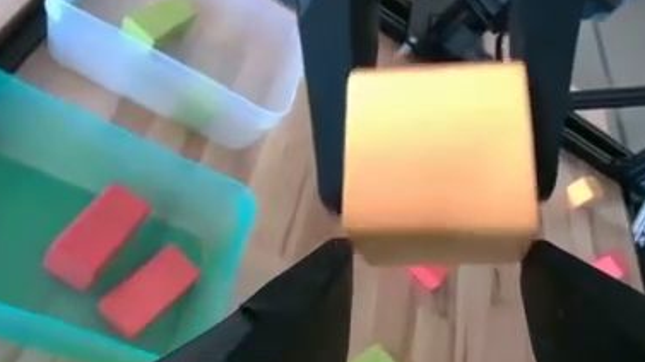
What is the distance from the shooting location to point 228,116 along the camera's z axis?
1.463 feet

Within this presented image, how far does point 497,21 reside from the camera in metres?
0.653

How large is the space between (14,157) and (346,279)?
362 mm

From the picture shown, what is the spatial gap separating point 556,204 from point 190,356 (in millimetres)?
707

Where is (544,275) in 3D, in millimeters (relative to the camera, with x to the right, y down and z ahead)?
(37, 16, 89)

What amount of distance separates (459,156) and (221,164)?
0.394 metres

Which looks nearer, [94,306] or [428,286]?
[94,306]

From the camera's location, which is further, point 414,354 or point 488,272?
point 488,272

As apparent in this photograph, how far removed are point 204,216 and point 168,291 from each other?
2.58 inches

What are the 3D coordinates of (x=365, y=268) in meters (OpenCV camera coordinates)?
(0.039, 0.077, 0.485)

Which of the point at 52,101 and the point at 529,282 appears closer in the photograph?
the point at 529,282

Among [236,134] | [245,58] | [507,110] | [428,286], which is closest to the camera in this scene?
[507,110]

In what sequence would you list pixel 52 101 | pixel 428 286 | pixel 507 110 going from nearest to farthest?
pixel 507 110
pixel 52 101
pixel 428 286

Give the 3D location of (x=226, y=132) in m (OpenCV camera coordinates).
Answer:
(-0.076, -0.040, 0.464)

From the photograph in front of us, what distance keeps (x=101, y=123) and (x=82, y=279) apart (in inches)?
3.73

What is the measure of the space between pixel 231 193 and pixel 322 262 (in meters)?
0.302

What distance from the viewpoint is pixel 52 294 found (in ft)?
1.176

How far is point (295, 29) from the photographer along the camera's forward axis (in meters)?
0.567

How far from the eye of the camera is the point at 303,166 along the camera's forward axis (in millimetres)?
512

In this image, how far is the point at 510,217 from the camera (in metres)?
0.086

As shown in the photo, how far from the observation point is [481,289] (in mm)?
544

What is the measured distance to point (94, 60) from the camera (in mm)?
432

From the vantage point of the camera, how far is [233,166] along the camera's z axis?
47.4 cm
